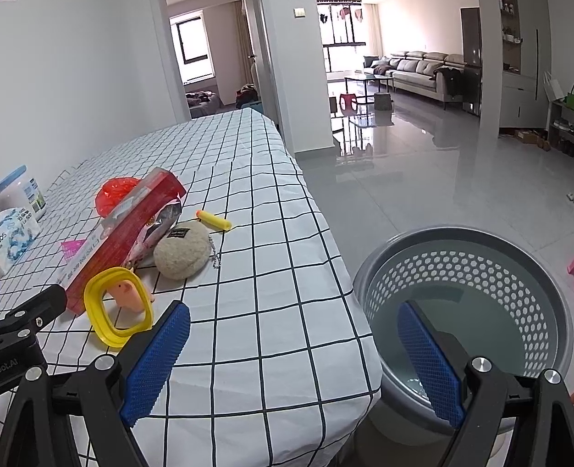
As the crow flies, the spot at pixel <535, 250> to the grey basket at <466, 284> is 137.2 centimetres.
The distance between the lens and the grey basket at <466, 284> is 34.5 centimetres.
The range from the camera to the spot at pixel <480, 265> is 32.0 centimetres.
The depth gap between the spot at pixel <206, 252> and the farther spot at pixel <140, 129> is 149.1 centimetres.
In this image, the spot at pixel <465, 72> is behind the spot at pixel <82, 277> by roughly 282.4 centimetres.
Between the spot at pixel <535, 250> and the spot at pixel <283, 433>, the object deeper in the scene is the spot at pixel <535, 250>.
